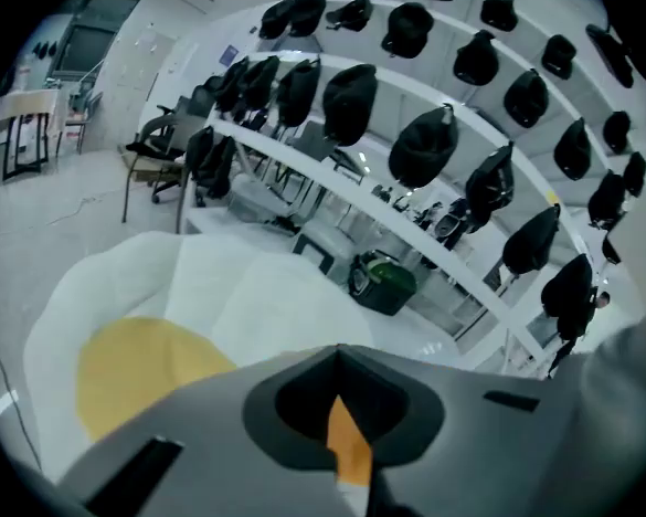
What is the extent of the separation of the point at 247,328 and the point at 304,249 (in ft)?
1.575

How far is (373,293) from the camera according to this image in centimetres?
76.1

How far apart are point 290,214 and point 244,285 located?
831 millimetres

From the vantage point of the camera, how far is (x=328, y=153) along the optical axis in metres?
1.503

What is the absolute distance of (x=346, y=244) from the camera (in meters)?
0.769

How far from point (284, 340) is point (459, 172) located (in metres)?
1.044

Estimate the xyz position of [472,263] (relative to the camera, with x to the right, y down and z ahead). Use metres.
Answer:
(2.662, 0.067, 2.340)

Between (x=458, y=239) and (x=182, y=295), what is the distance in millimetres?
3340

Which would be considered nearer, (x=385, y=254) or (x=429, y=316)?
(x=385, y=254)

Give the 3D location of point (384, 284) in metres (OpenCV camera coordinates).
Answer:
(0.289, 0.121, 0.740)

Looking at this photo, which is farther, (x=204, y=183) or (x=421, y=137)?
(x=204, y=183)

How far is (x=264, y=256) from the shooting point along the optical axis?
532 millimetres

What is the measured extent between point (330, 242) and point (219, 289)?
0.487 metres

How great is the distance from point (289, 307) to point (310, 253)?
1.240 feet

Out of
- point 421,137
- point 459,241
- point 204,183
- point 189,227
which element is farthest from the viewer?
point 459,241

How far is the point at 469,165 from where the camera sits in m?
0.510

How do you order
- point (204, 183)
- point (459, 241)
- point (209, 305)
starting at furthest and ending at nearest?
point (459, 241)
point (204, 183)
point (209, 305)

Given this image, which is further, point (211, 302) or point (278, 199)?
point (278, 199)

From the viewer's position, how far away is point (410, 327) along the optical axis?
0.843 metres

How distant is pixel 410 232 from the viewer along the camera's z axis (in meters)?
0.437

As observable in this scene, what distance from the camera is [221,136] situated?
0.581 meters

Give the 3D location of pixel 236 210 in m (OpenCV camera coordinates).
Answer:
(-0.499, -0.280, 0.899)

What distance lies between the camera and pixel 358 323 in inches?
16.88
